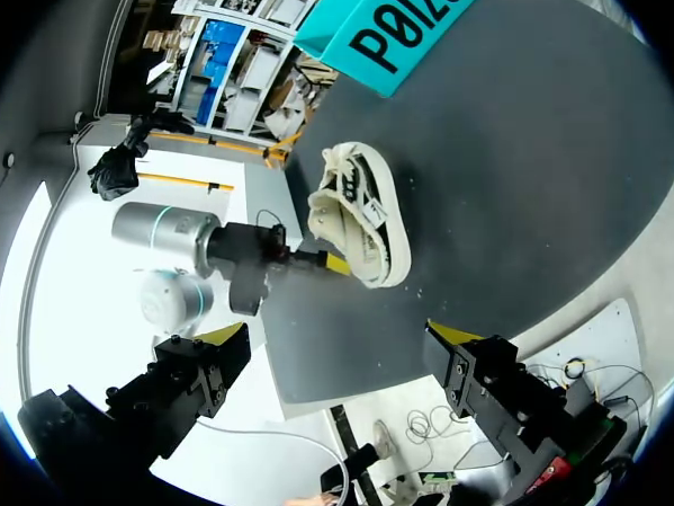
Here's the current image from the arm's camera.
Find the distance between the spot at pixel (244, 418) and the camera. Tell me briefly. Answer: Close to 1214 mm.
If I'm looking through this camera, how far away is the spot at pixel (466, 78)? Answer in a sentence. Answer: I'd say 236 mm.
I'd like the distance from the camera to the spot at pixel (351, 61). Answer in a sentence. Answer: It's roughly 288 mm from the lens.
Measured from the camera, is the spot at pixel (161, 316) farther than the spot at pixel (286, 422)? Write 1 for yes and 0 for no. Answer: 0
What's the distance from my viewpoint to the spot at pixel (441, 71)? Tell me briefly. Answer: Depth: 268 mm.
